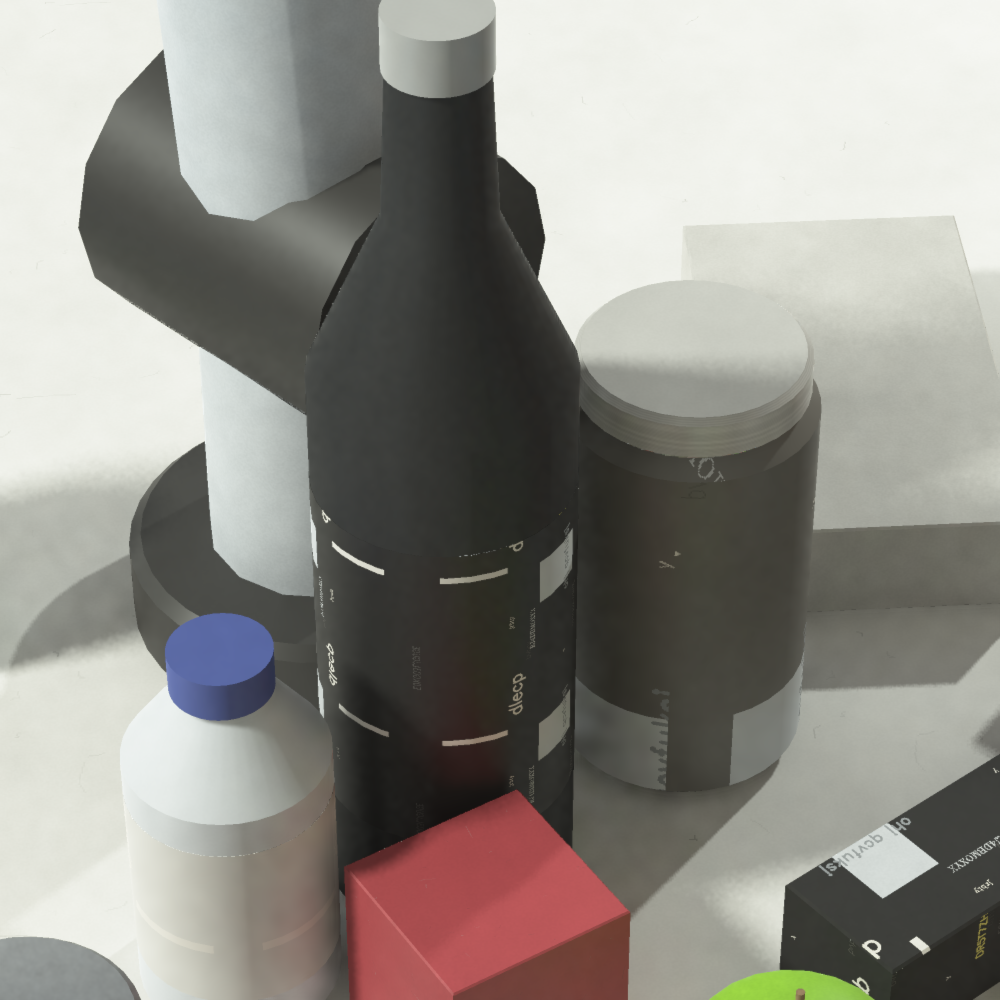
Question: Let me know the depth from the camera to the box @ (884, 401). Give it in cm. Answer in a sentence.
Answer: The depth is 121.5 cm.

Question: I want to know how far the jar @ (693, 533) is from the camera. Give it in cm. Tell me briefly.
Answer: 104.5 cm.

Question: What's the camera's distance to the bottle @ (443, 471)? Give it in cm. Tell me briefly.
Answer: Looks like 95.8 cm.

